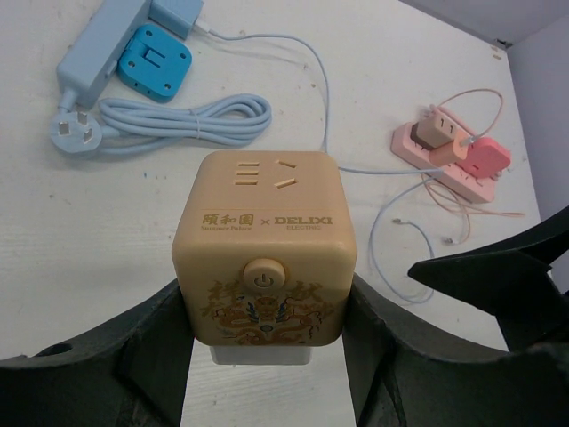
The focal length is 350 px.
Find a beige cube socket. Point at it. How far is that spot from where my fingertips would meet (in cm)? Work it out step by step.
Where the fingertips would meet: pixel (271, 273), depth ≈ 14.8 cm
Beige cube socket: pixel (265, 251), depth ≈ 10.1 cm
Ahead = object depth - fingertip depth = 10.1 - 14.8 = -4.7 cm
Right of the fingertips ≈ 0.1 cm
Down from the fingertips ≈ -1.4 cm
Straight-line distance = √(ahead² + right² + down²) = √((-4.7)² + 0.1² + (-1.4)²) = 4.9 cm
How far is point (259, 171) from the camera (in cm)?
12.7
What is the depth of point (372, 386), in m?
0.04
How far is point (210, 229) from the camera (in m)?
0.10
